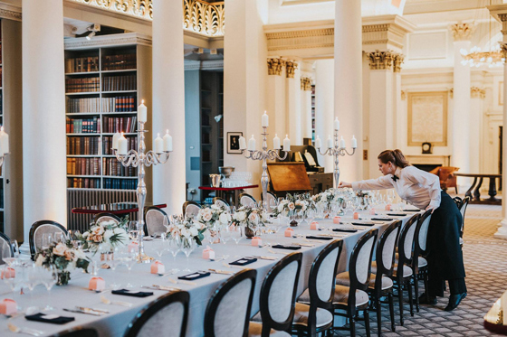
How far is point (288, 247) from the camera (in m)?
4.596
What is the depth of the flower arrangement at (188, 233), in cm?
413.3
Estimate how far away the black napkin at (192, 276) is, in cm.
352.2
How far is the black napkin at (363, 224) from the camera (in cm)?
608.0
